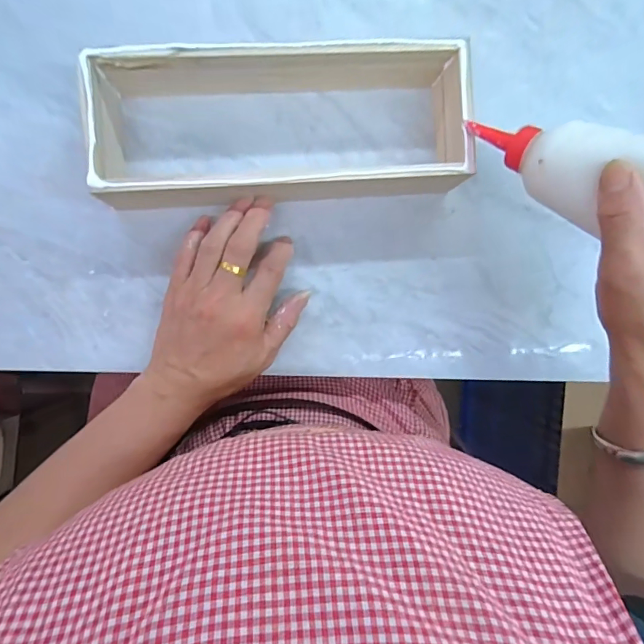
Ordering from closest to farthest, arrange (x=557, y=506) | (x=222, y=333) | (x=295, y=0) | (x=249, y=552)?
(x=249, y=552) < (x=557, y=506) < (x=222, y=333) < (x=295, y=0)

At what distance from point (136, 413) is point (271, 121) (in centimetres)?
25.8

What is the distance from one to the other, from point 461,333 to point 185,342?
236mm

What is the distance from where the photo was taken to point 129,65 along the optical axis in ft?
1.005

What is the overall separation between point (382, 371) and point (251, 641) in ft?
0.861

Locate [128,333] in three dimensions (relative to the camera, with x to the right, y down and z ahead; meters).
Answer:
(-0.161, 0.010, 0.360)

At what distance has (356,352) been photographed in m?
0.380

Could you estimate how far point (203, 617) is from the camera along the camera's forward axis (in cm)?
14.4

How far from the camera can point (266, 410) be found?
0.369 m

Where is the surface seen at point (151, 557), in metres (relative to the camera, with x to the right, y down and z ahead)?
(-0.064, 0.088, 0.162)

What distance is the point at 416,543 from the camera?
6.55 inches

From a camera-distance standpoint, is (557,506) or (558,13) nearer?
(557,506)

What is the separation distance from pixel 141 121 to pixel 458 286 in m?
0.303

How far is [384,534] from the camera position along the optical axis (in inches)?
6.67

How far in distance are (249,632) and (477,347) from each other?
1.009 ft

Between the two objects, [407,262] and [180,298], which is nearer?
[180,298]

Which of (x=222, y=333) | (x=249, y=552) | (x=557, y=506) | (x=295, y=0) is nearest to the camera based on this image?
(x=249, y=552)

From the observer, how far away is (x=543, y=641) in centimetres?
15.0

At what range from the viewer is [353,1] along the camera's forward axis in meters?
0.373

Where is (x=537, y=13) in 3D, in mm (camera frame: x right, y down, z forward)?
(193, -275, 387)

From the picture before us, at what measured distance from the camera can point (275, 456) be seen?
7.99 inches

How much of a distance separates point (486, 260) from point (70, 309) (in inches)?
14.07

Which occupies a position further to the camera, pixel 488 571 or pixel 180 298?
pixel 180 298
